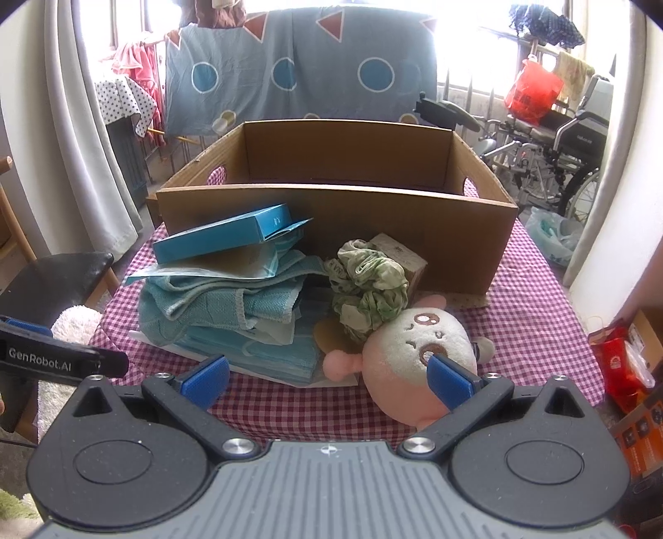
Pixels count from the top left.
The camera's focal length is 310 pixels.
Between point (250,108) and point (385,74), the one more in the foreground is point (385,74).
Between point (313,297) and point (509,48), the one more in the foreground is point (313,297).
Between point (199,358) and point (176,130), the one more in the foreground is point (199,358).
